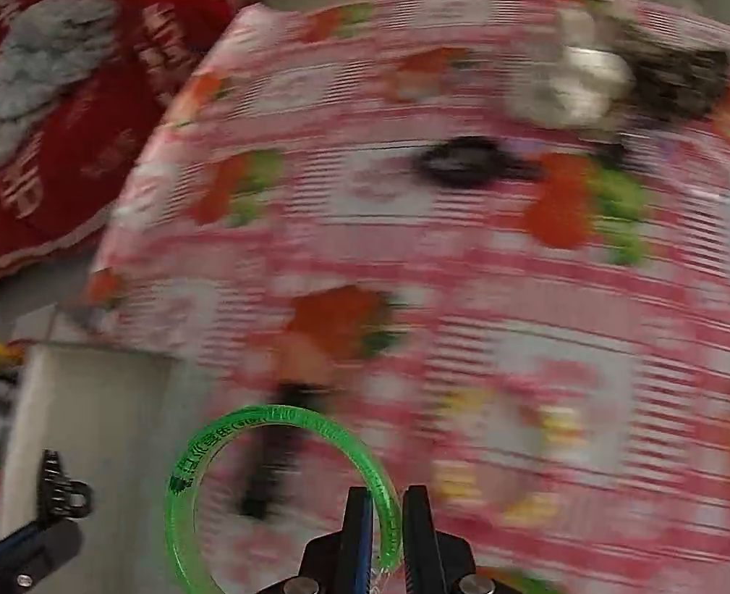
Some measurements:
As far as I can tell, the pink strawberry tablecloth at <685, 301> is 191mm from the camera.
As far as I can tell, pixel <490, 145> is 264mm from the camera.
As far as I can tell, the clip at <59, 486> is 163mm from the camera.
As far as I can tell, pixel <56, 515> is 156mm from the camera.
As far as I can tell, pixel <593, 245> is 223mm from the camera.
